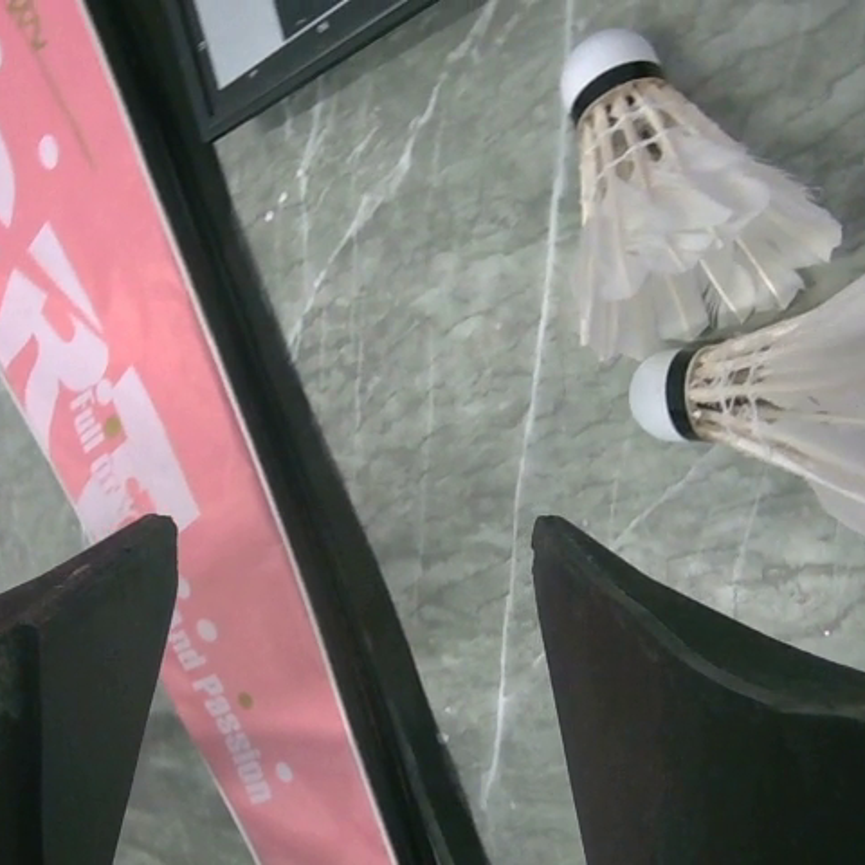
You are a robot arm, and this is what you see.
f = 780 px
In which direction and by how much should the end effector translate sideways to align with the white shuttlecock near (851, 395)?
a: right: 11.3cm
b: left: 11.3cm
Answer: a
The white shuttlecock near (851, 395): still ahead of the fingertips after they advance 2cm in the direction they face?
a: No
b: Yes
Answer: b
